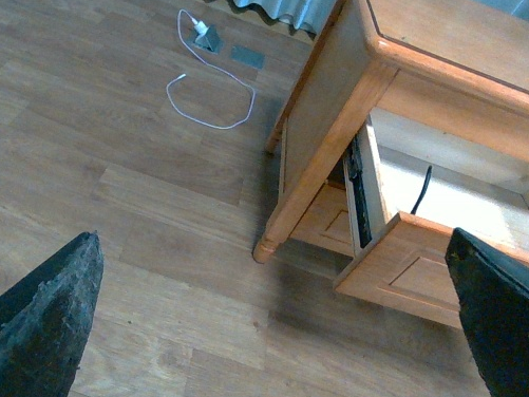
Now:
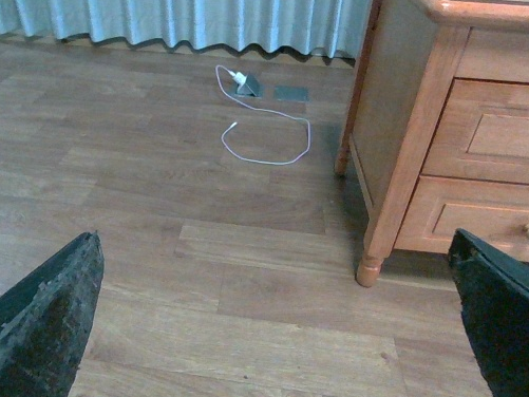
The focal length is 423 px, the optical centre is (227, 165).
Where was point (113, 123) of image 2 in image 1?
[59, 43]
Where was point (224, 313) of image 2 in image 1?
[125, 261]
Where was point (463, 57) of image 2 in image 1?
[386, 91]
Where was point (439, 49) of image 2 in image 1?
[368, 79]
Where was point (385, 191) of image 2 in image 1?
[294, 187]
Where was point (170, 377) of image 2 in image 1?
hidden
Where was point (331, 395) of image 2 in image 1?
[200, 349]
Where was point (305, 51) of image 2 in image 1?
[273, 15]
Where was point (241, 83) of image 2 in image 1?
[201, 34]
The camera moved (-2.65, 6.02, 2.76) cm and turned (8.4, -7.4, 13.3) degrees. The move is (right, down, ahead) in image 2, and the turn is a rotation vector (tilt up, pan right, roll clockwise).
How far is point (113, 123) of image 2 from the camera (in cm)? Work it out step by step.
Same point in image 1: (59, 43)
Lens distortion: small
Without the rotation = (59, 43) rotated by (-8.4, 7.4, -13.3) degrees = (108, 144)
Shift in y = 144 - 123 = 21 px
Pixels from centre = 144 - 165 = -21 px
Depth = (focal length * move down - pixels from centre * move ahead) / shift = (423 * 6.02 - (-21) * 2.76) / 21 = (2546.46 - (-57.96)) / 21 = 2604.42 / 21 = 124.0 cm
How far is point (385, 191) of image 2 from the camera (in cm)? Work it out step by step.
Same point in image 1: (294, 187)
Lens distortion: small
Without the rotation = (294, 187) rotated by (-8.4, 7.4, -13.3) degrees = (364, 228)
Shift in y = 228 - 191 = 37 px
Pixels from centre = 228 - 165 = 63 px
Depth = (focal length * move down - pixels from centre * move ahead) / shift = (423 * 6.02 - 63 * 2.76) / 37 = (2546.46 - 173.88) / 37 = 2372.58 / 37 = 64.1 cm
